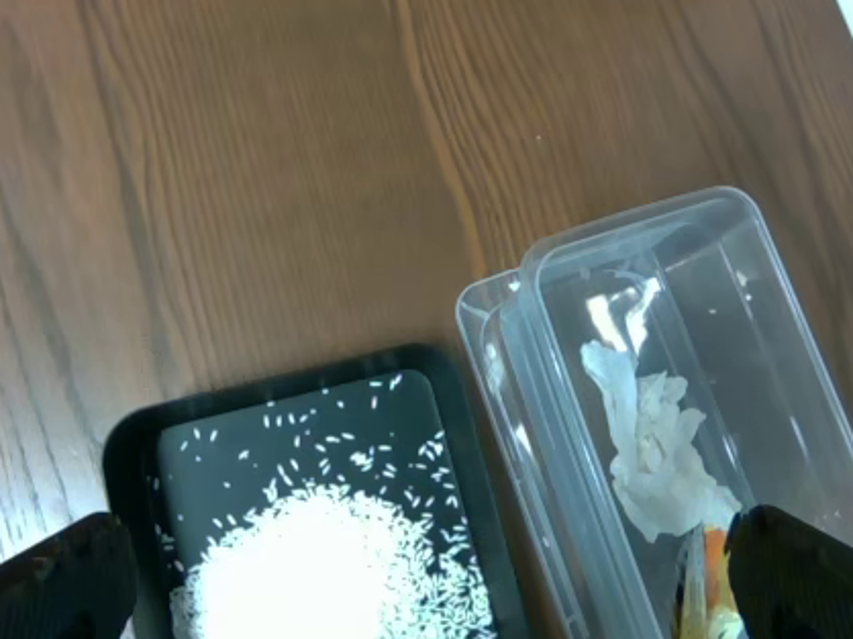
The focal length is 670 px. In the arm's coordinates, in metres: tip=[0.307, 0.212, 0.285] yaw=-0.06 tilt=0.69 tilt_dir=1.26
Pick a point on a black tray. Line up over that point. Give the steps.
Black tray: at (143, 462)
Going straight down, the gripper lands at: (318, 473)
Error right in the image ~ -0.095 m
Error up in the image ~ 0.004 m
Image right, in the arm's axes = (cos(yaw), sin(yaw)) = (cos(-0.06), sin(-0.06)) = (0.998, -0.060)
Image up, in the arm's axes = (-sin(yaw), cos(yaw)) = (0.060, 0.998)
Move = error right * image right + error up * image up = -0.095 * (0.998, -0.060) + 0.004 * (0.060, 0.998) = (-0.095, 0.010) m
New position = tip + move = (0.307, 0.212) + (-0.095, 0.010) = (0.212, 0.222) m
Length of the move = sqrt((-0.095)**2 + 0.010**2) = 0.096 m
Lined up already (within 0.02 m)? 0.096 >= 0.02, so no
